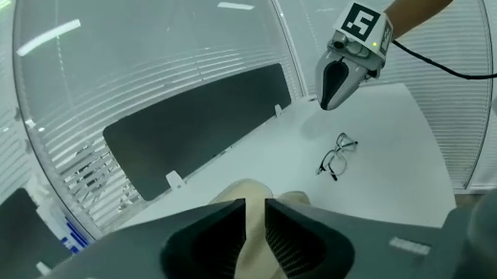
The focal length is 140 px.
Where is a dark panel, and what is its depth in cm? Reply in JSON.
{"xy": [198, 122], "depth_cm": 45.9}
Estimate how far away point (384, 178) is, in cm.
19.7
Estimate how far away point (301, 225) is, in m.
0.062
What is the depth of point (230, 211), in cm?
8.5
